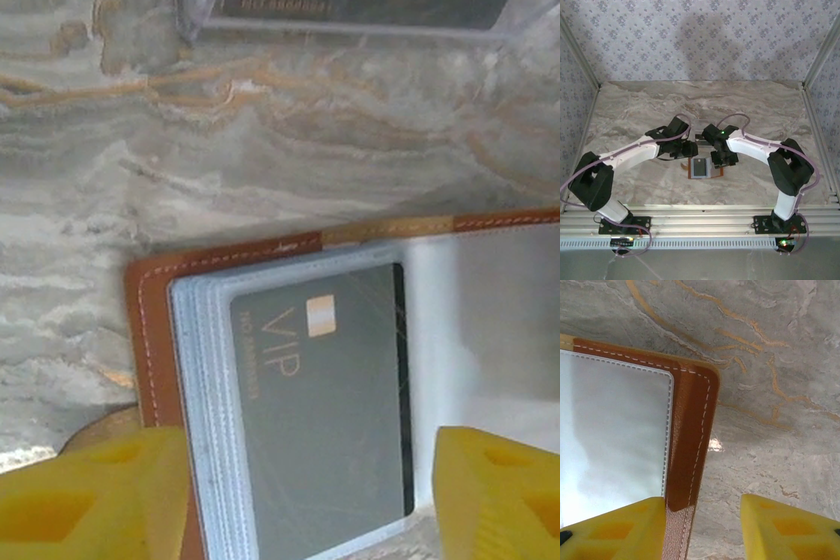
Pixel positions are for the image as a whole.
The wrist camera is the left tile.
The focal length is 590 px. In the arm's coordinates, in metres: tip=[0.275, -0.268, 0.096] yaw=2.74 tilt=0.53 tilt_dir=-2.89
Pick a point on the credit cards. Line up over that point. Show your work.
Credit cards: pixel (318, 417)
Going straight down, the gripper lands at: (201, 342)
Offset right in the image ≈ 0.034 m
Offset up in the image ≈ -0.027 m
Image right, in the arm's axes = (cos(yaw), sin(yaw)) = (cos(2.74), sin(2.74)) = (-0.920, 0.391)
Image up, in the arm's axes = (-sin(yaw), cos(yaw)) = (-0.391, -0.920)
Move = offset right × image right + offset up × image up = 0.034 × (-0.920, 0.391) + (-0.027) × (-0.391, -0.920) = (-0.021, 0.038) m
Target = tip + move = (0.275, -0.268) + (-0.021, 0.038) = (0.254, -0.230) m
Distance to move = √((-0.021)² + 0.038²) = 0.043 m
Lined up to begin with (within 0.02 m)? 0.043 ≥ 0.02, so no
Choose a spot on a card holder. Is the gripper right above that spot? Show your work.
Card holder: pixel (499, 327)
Going straight down, the gripper lands at: (201, 342)
Offset right in the image ≈ 0.097 m
Offset up in the image ≈ -0.006 m (measured in the arm's xy plane; from this camera angle, the point appears above the landing spot)
Image right, in the arm's axes = (cos(yaw), sin(yaw)) = (cos(2.74), sin(2.74)) = (-0.920, 0.391)
Image up, in the arm's axes = (-sin(yaw), cos(yaw)) = (-0.391, -0.920)
Move = offset right × image right + offset up × image up = 0.097 × (-0.920, 0.391) + (-0.006) × (-0.391, -0.920) = (-0.087, 0.043) m
Target = tip + move = (0.275, -0.268) + (-0.087, 0.043) = (0.188, -0.225) m
Distance to move = √((-0.087)² + 0.043²) = 0.097 m
Lined up (within 0.02 m)? 0.097 ≥ 0.02, so no
